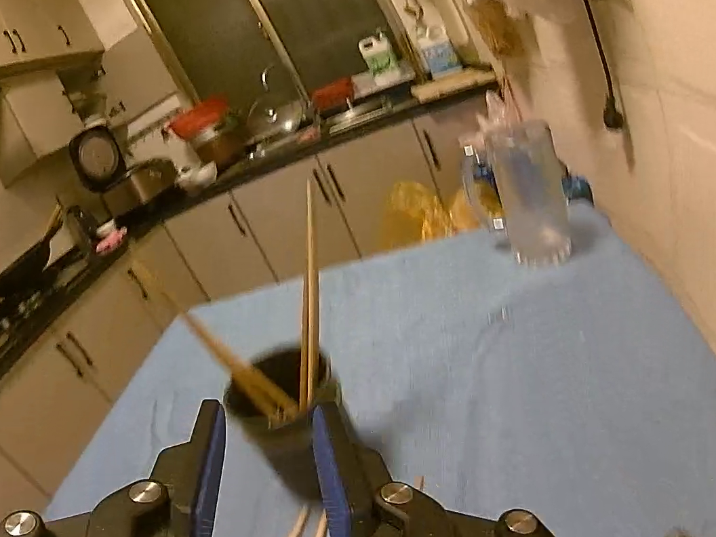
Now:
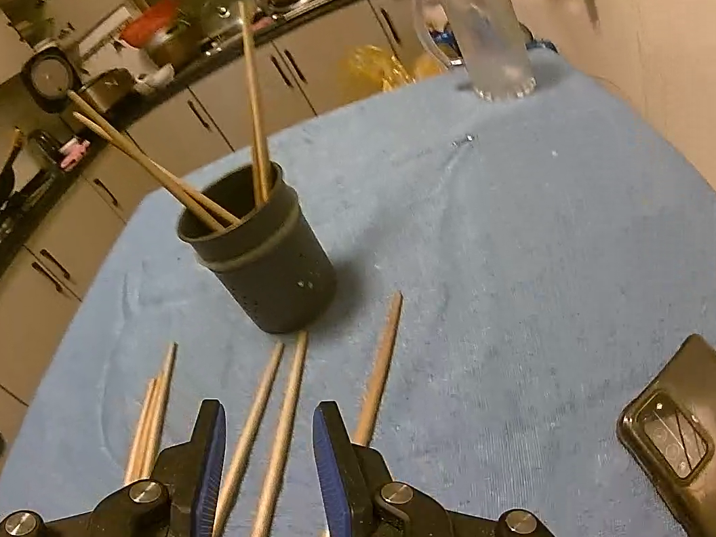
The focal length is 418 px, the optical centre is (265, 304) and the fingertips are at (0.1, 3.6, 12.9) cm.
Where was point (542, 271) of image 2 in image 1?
[556, 470]
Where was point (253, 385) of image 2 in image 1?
out of view
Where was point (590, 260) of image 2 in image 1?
[600, 457]
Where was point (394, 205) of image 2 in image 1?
[426, 382]
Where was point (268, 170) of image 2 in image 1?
[316, 365]
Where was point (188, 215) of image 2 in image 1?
[233, 389]
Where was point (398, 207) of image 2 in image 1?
[430, 385]
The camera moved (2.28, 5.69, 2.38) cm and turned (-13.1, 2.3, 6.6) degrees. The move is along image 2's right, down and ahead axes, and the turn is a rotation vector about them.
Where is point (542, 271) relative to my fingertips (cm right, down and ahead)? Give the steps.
Same point in image 1: (556, 470)
Lens distortion: too large to triangulate
Estimated depth ≈ 22.0 cm
Right of the camera ≈ 17.4 cm
Down from the camera ≈ -2.1 cm
From the fingertips = (right, down, depth) − fingertips = (17.4, -2.1, 22.0) − (0.1, 3.6, 12.9) = (17.3, -5.7, 9.1) cm
Between the fingers? no
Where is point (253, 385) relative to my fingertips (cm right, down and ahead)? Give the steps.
Same point in image 1: out of view, so can't triangulate
Estimated depth ≈ 28.7 cm
Right of the camera = (x − centre x) × depth / focal length = (253 − 265) × 28.7 / 418 = -0.8 cm
Down from the camera = (y − centre y) × depth / focal length = (385 − 304) × 28.7 / 418 = 5.6 cm
From the fingertips = (right, down, depth) − fingertips = (-0.8, 5.6, 28.7) − (0.1, 3.6, 12.9) = (-0.9, 2.0, 15.8) cm
Between the fingers? no
